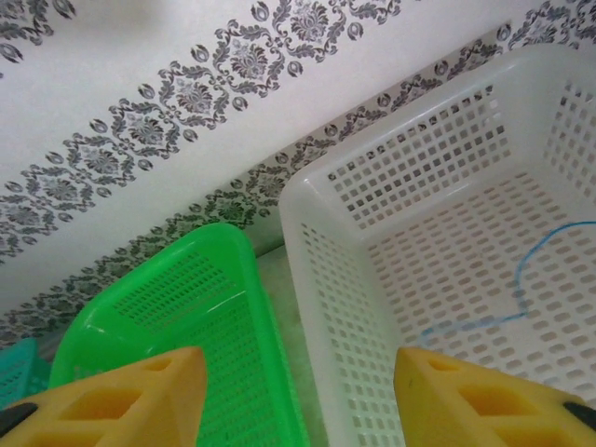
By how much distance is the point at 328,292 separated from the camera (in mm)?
289

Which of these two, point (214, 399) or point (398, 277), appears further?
point (214, 399)

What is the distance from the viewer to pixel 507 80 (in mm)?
303

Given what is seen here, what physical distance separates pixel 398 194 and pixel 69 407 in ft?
1.132

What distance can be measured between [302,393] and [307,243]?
14.6 centimetres

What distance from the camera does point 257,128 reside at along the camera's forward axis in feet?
1.194

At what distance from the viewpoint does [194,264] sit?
0.404 meters

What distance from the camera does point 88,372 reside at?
1.332 ft

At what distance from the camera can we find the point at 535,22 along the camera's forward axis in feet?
1.085

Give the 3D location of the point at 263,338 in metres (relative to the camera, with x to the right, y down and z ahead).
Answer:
(-0.027, 0.085, 0.282)

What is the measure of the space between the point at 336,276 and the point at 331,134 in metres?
0.155

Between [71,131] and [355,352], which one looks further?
[71,131]

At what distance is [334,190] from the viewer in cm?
35.7

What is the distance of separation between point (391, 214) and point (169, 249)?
241 millimetres

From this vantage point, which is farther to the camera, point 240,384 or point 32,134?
point 240,384

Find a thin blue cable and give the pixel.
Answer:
(519, 270)

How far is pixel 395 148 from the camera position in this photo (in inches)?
13.37

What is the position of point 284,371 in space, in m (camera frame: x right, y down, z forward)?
(-0.010, 0.105, 0.268)
